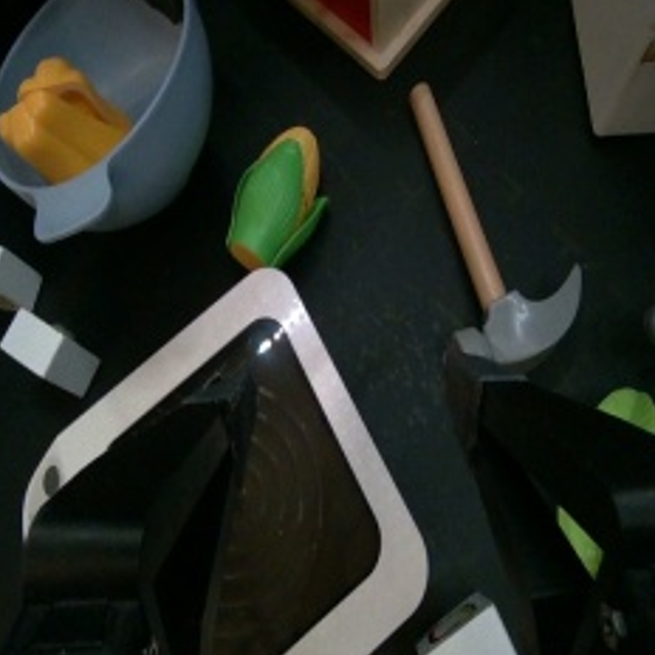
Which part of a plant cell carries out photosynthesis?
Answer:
The chloroplast
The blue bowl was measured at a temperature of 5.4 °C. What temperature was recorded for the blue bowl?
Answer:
The blue bowl's recorded temperature was 5.4 °C.
does the toy corn at (278, 196) exceed 20 centimetres in distance from the camera
Return JSON.
Answer:
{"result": true}
camera to the spot at (119, 297) distance pls
Give it in cm. Return JSON.
Answer:
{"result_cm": 30.7}
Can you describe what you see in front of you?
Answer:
I see several items on a dark surface, including a toy ear of corn, a hammer, a light-rimmed tray-like object and a blue bowl with something yellow-orange in it, with my black gripper fingers in the foreground.
Tell me the distance from the viewpoint to the spot at (410, 119). Give it in cm. Return JSON.
Answer:
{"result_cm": 31.5}
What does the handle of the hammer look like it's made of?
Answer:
The handle looks like it's made of wood.
distance camera the spot at (359, 170)
Give it in cm. Return JSON.
Answer:
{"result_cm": 31.3}
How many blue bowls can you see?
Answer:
I can see one blue bowl.
